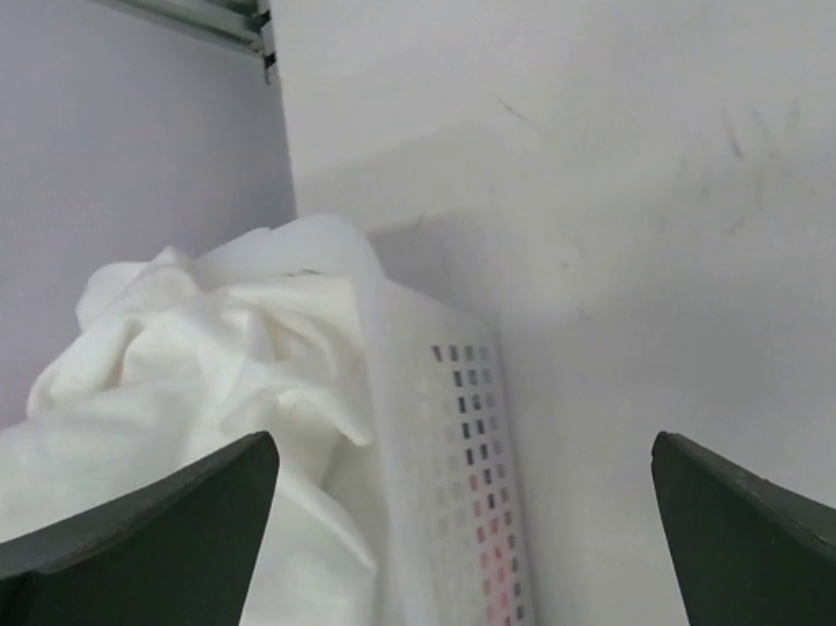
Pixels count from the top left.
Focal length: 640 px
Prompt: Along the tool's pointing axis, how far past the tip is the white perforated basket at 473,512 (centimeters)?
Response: About 3.8 centimeters.

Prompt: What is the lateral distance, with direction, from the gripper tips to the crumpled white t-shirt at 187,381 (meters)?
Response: 0.105 meters to the left.

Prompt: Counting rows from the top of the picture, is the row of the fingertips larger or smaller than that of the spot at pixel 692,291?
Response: Larger.

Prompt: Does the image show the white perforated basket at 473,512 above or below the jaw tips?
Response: Below.

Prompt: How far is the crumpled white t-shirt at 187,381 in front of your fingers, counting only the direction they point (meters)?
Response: About 0.070 meters.

